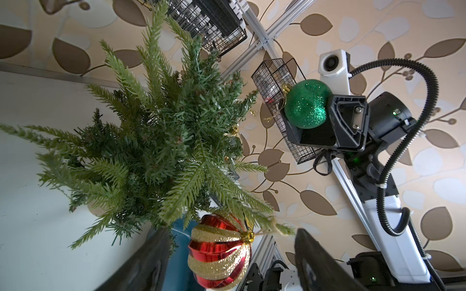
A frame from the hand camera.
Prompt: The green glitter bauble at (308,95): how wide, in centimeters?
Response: About 4.9 cm.

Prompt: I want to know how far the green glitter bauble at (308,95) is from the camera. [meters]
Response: 0.205 m, roughly.

